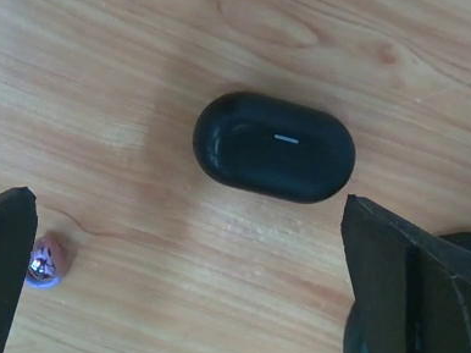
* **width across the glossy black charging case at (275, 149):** 3.7 cm
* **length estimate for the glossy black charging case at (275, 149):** 6.6 cm
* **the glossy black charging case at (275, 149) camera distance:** 20.5 cm
